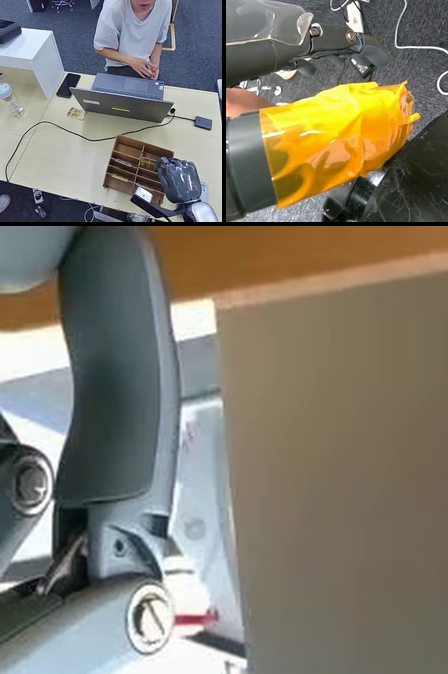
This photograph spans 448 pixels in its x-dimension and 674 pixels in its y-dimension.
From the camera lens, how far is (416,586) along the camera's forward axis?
29.7 centimetres

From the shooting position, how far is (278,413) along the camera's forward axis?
338mm

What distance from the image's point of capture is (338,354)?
34.2 cm

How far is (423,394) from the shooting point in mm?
328

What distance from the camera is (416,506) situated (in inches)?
12.20
